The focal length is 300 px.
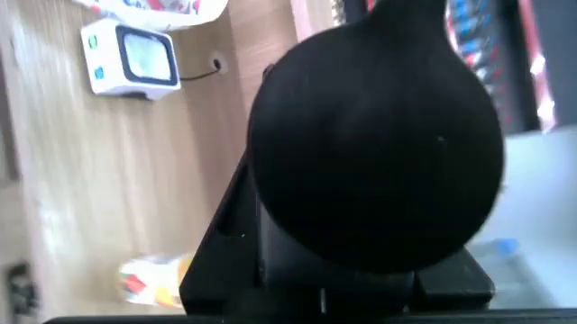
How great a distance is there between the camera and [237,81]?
60.0 cm

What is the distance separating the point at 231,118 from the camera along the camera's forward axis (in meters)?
0.581

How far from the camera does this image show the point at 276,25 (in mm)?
524

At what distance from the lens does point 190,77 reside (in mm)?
509

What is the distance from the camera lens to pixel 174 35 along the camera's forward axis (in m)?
0.494
